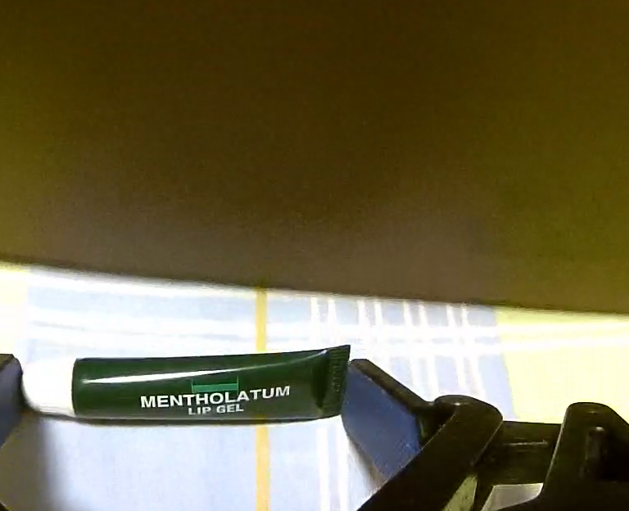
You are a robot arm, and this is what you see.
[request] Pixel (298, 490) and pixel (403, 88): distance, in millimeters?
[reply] 100 mm
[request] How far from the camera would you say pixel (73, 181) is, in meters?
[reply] 0.136 m
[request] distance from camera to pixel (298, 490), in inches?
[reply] 5.9 in
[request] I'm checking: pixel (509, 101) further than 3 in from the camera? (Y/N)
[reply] Y
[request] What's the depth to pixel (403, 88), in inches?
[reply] 4.5 in
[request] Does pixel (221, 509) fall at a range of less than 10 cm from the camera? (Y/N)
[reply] N
